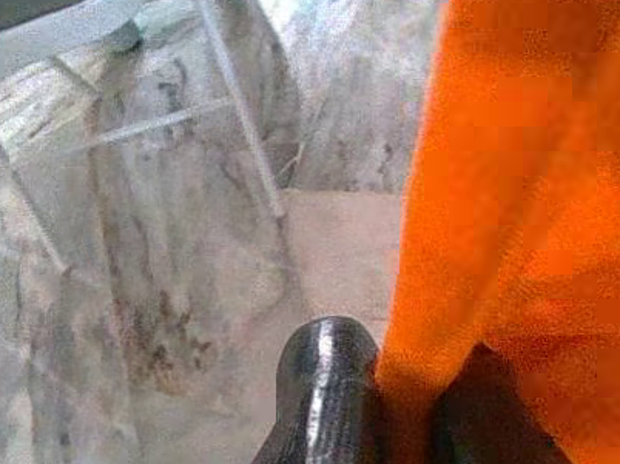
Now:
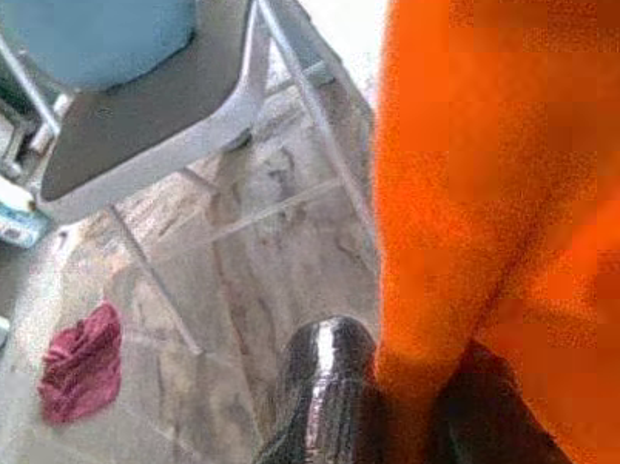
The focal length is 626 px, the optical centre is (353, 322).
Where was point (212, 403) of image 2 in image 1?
[74, 324]
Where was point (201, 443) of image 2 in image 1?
[59, 365]
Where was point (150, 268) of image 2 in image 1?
[15, 172]
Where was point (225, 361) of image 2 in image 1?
[93, 281]
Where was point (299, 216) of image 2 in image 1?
[187, 136]
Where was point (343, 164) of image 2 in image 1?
[236, 85]
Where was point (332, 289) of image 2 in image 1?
[213, 216]
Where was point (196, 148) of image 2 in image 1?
[66, 38]
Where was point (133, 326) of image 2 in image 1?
out of view
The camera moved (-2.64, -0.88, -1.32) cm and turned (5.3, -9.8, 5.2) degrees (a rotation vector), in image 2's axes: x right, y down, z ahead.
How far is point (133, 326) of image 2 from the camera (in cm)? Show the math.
Same point in image 1: out of view, so can't triangulate
Depth: about 132.9 cm
